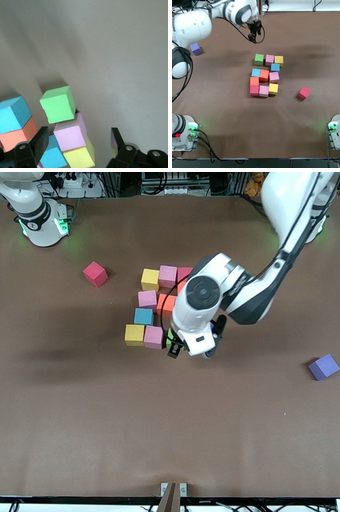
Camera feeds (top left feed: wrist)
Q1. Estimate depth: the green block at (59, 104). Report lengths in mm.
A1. 280mm, roughly.

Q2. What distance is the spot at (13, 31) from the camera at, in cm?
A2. I'd estimate 30.0cm.

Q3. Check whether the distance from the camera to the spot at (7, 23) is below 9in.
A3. No.

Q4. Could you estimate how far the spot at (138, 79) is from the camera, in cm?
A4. Maybe 32.2cm.

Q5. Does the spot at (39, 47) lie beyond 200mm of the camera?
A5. Yes.

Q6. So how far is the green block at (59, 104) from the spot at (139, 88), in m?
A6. The distance is about 0.196m.

